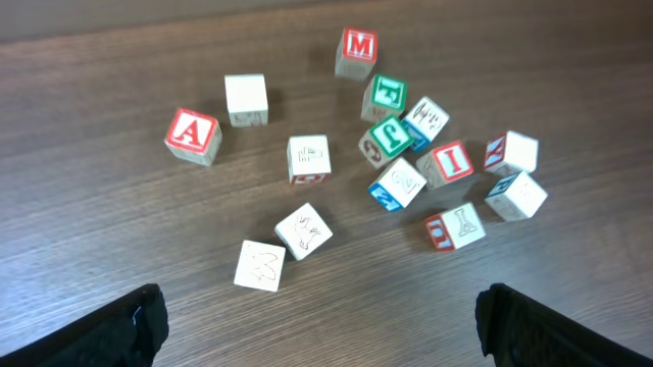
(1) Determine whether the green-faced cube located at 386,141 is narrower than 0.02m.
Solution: no
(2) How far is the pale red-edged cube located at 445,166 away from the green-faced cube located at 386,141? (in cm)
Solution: 5.3
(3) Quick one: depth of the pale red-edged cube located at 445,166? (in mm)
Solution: 270
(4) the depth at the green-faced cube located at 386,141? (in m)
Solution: 0.267
